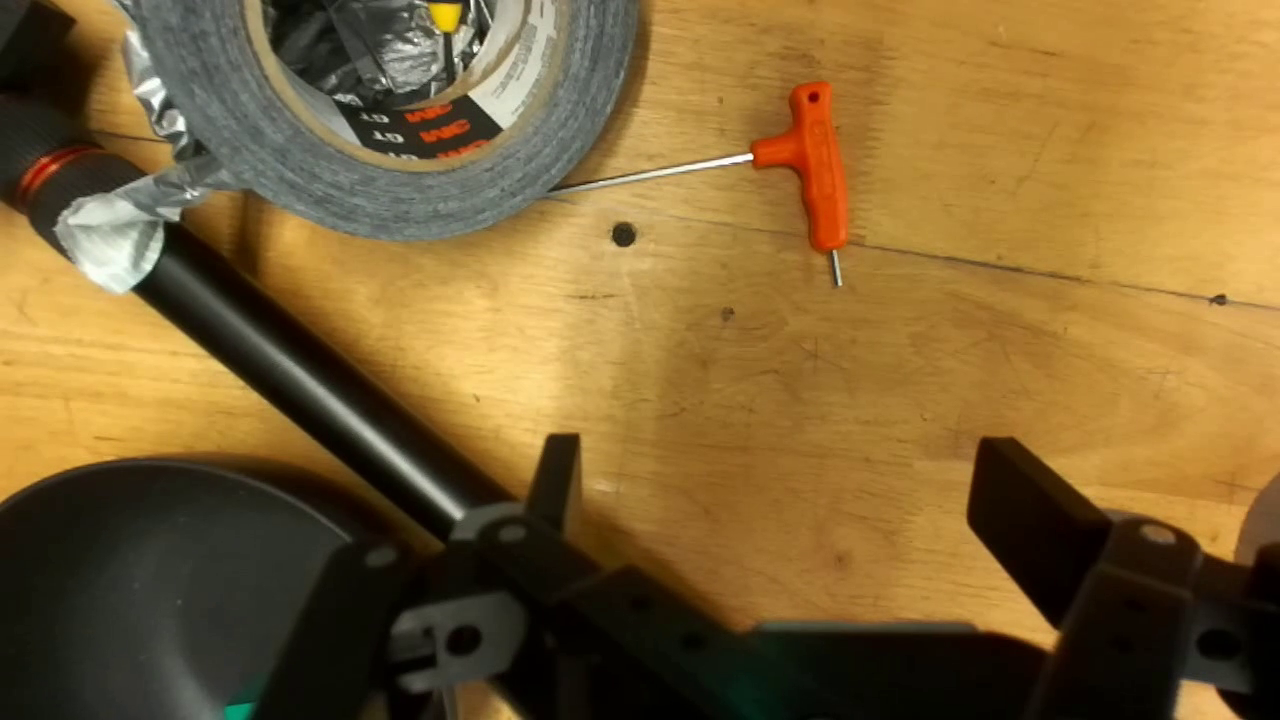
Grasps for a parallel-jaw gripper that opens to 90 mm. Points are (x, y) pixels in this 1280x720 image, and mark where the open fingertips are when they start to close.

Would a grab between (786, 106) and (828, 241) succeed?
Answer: No

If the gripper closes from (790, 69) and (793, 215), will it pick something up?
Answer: No

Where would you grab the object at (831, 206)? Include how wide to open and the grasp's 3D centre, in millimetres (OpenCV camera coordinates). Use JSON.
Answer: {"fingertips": [[778, 69], [836, 276]], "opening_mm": 78, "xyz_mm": [60, -69, 268]}

